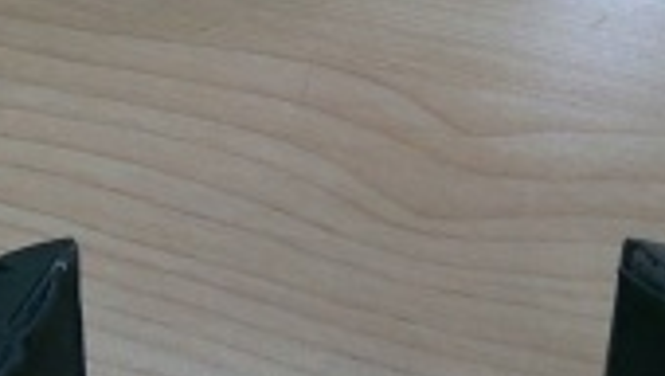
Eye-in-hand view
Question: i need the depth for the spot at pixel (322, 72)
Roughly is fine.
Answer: About 8 in.

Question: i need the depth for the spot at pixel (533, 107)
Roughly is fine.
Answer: About 7 in.

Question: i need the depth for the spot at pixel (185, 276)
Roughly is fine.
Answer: About 6 in.

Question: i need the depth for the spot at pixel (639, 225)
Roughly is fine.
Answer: About 7 in.

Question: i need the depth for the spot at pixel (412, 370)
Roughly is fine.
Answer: About 6 in.

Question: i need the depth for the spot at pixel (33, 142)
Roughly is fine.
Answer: About 7 in.

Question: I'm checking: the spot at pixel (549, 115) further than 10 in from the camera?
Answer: No.

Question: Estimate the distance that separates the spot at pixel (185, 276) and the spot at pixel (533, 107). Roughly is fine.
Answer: About 3 in.

